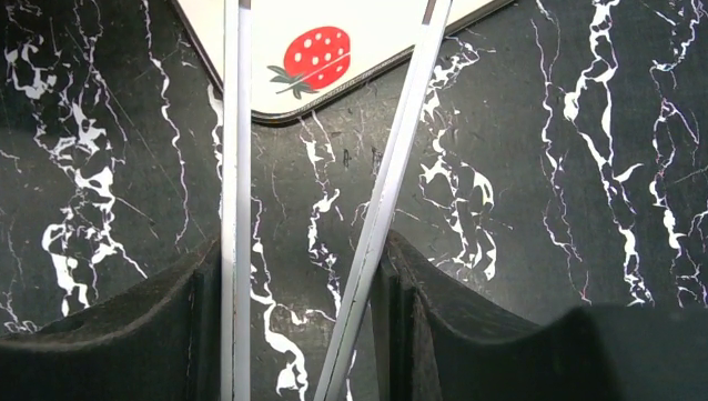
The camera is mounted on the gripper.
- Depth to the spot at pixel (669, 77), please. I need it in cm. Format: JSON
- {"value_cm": 36}
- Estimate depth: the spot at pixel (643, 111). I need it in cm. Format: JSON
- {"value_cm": 36}
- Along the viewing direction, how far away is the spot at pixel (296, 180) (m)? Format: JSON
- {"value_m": 0.35}
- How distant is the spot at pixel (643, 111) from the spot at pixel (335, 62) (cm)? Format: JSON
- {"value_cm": 23}
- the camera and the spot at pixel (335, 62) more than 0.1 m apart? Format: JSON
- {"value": true}
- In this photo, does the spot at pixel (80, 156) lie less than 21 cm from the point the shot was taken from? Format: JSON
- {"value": false}
